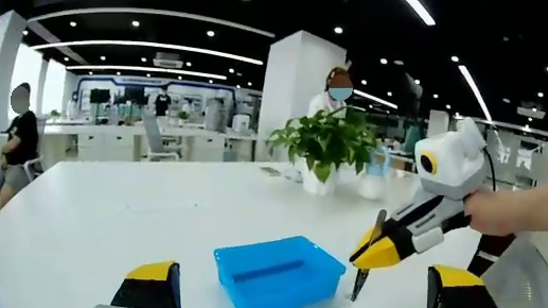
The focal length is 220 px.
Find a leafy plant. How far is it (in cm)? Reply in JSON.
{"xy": [330, 141], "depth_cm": 74.3}
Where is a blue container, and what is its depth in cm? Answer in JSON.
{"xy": [270, 279], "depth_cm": 32.3}
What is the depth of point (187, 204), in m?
0.556
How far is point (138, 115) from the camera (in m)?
3.943
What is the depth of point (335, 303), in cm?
28.8
